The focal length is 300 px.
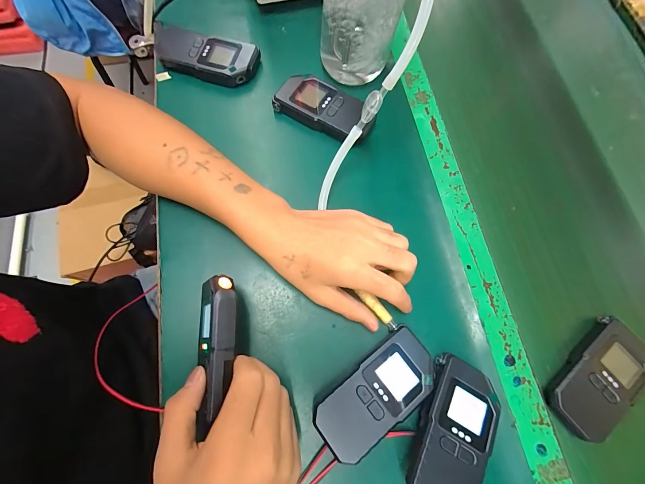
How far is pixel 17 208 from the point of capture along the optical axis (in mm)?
262

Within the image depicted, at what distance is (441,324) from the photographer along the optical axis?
0.30 m

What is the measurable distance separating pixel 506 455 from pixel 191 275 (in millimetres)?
335

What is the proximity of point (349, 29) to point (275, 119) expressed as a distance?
12.6cm

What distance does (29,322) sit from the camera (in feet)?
0.77

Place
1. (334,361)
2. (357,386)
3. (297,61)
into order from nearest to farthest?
(357,386), (334,361), (297,61)

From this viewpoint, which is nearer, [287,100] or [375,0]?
[375,0]

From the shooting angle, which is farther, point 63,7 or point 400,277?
point 63,7

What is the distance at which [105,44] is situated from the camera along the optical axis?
0.70m

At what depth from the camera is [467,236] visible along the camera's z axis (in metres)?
0.34

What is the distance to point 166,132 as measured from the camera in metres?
0.29

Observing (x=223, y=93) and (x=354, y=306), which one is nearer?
(x=354, y=306)

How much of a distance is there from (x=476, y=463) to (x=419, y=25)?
351 mm

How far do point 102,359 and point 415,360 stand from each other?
13.62 inches

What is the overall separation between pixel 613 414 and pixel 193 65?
566 millimetres

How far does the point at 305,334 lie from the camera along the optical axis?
0.29 metres

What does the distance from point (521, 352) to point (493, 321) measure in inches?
1.48

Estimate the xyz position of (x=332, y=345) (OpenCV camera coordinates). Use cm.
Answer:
(0.9, 9.9, 29.1)

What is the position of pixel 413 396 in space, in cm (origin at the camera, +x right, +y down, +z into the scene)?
(7.9, 13.4, 26.1)

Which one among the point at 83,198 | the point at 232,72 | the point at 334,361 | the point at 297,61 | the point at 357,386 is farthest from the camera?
the point at 83,198

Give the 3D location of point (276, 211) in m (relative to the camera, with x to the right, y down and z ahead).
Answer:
(-0.042, -0.028, 0.279)

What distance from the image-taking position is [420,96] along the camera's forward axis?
394 millimetres

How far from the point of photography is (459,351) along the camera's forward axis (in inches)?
11.59
